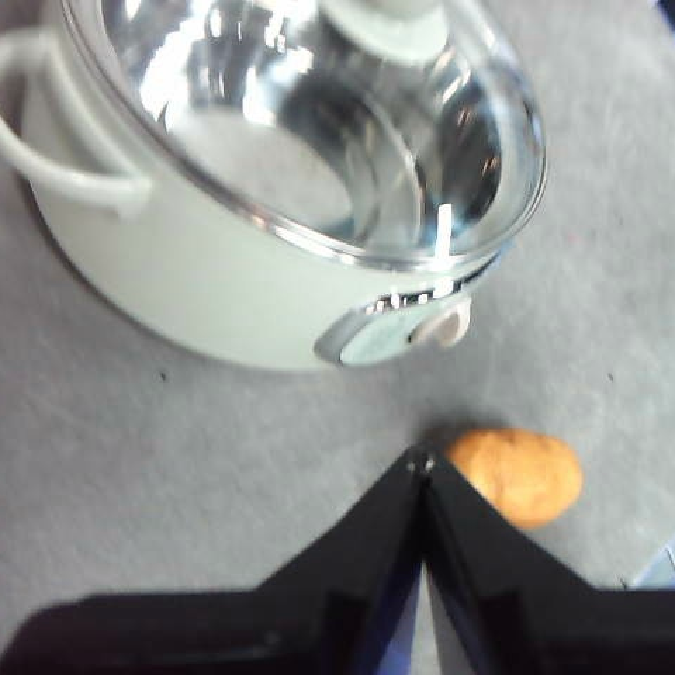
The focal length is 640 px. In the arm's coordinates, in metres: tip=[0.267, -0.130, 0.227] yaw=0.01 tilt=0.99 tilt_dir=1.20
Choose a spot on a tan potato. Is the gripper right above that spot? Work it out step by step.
Tan potato: at (528, 471)
Spot straight below the gripper: (189, 606)
Offset right in the image ≈ 0.175 m
Offset up in the image ≈ 0.080 m
Image right, in the arm's axes = (cos(yaw), sin(yaw)) = (cos(0.01), sin(0.01)) = (1.000, 0.010)
Image up, in the arm's axes = (-sin(yaw), cos(yaw)) = (-0.010, 1.000)
Move = offset right × image right + offset up × image up = 0.175 × (1.000, 0.010) + 0.080 × (-0.010, 1.000) = (0.174, 0.082) m
Goal = tip + move = (0.267, -0.130) + (0.174, 0.082) = (0.441, -0.048) m
Distance to move = √(0.174² + 0.082²) = 0.192 m
Lined up (within 0.02 m)? 0.192 ≥ 0.02, so no
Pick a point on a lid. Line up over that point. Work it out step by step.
Lid: at (369, 127)
Spot straight below the gripper: (189, 606)
Offset right in the image ≈ 0.054 m
Offset up in the image ≈ 0.296 m
Image right, in the arm's axes = (cos(yaw), sin(yaw)) = (cos(0.01), sin(0.01)) = (1.000, 0.010)
Image up, in the arm's axes = (-sin(yaw), cos(yaw)) = (-0.010, 1.000)
Move = offset right × image right + offset up × image up = 0.054 × (1.000, 0.010) + 0.296 × (-0.010, 1.000) = (0.051, 0.297) m
Goal = tip + move = (0.267, -0.130) + (0.051, 0.297) = (0.318, 0.167) m
Distance to move = √(0.051² + 0.297²) = 0.301 m
Lined up before the move (within 0.02 m)? 0.301 ≥ 0.02, so no
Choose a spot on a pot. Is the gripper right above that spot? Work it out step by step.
Pot: at (290, 182)
Spot straight below the gripper: (189, 606)
Offset right in the image ≈ 0.015 m
Offset up in the image ≈ 0.255 m
Image right, in the arm's axes = (cos(yaw), sin(yaw)) = (cos(0.01), sin(0.01)) = (1.000, 0.010)
Image up, in the arm's axes = (-sin(yaw), cos(yaw)) = (-0.010, 1.000)
Move = offset right × image right + offset up × image up = 0.015 × (1.000, 0.010) + 0.255 × (-0.010, 1.000) = (0.012, 0.255) m
Goal = tip + move = (0.267, -0.130) + (0.012, 0.255) = (0.279, 0.125) m
Distance to move = √(0.012² + 0.255²) = 0.255 m
Lined up (within 0.02 m)? 0.255 ≥ 0.02, so no
